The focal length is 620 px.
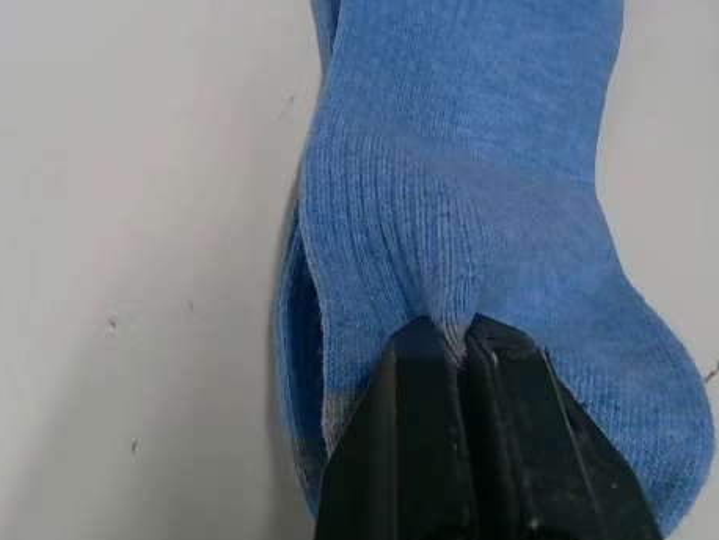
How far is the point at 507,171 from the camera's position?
134 millimetres

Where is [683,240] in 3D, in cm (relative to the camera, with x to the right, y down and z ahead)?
(8.4, -0.8, 15.7)

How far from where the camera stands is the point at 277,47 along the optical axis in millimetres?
174

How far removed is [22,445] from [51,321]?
2.6cm

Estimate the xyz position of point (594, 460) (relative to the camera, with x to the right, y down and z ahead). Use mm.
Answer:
(24, 20, 63)

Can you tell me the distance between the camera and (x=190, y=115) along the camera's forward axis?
0.537 ft

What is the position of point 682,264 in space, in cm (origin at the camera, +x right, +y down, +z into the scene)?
(8.2, -0.1, 15.4)

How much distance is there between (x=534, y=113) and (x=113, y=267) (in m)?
0.104

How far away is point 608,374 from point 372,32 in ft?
0.316

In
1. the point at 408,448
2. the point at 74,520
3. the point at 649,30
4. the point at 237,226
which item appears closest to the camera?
the point at 408,448

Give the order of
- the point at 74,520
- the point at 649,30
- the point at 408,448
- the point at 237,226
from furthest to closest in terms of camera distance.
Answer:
the point at 649,30
the point at 237,226
the point at 74,520
the point at 408,448

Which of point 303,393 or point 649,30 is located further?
point 649,30

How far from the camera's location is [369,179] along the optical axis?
0.382ft

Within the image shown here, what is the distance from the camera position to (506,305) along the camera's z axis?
0.105 m

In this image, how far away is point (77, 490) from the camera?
12.1 centimetres

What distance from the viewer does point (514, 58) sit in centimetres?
15.2

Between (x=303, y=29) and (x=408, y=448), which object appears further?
(x=303, y=29)

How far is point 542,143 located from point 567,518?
10.5 centimetres

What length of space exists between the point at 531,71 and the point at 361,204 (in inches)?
2.70

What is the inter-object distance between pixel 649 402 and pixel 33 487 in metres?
0.114

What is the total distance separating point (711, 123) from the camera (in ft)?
0.592

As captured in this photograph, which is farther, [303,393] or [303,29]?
[303,29]

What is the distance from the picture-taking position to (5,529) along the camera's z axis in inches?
4.61
